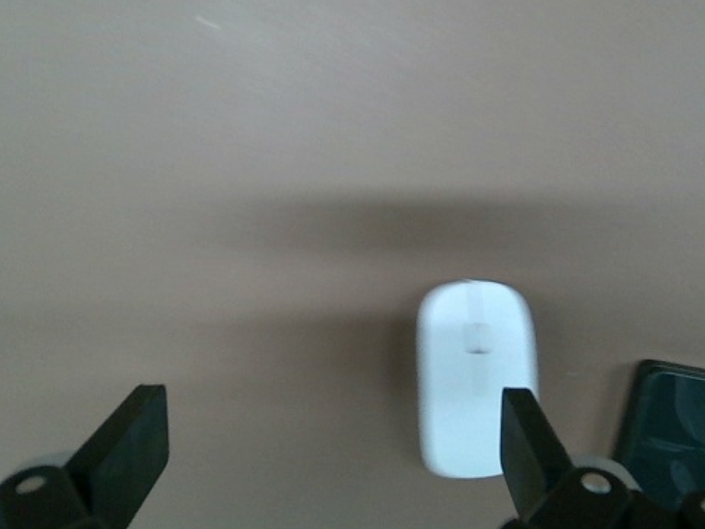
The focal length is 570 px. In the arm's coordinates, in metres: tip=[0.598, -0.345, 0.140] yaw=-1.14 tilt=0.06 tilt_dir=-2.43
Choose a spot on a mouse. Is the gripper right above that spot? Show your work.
Mouse: pixel (475, 377)
Spot straight below the gripper: (347, 260)
Error right in the picture ≈ 0.070 m
Error up in the picture ≈ -0.066 m
Picture right, in the arm's axes = (cos(yaw), sin(yaw)) = (cos(-1.14), sin(-1.14)) = (0.418, -0.909)
Picture up, in the arm's axes = (-sin(yaw), cos(yaw)) = (0.909, 0.418)
Move = error right × picture right + error up × picture up = 0.070 × (0.418, -0.909) + (-0.066) × (0.909, 0.418) = (-0.031, -0.091) m
New position = tip + move = (0.598, -0.345) + (-0.031, -0.091) = (0.567, -0.436) m
Distance to move = √((-0.031)² + (-0.091)²) = 0.096 m
Lined up (within 0.02 m)? 0.096 ≥ 0.02, so no
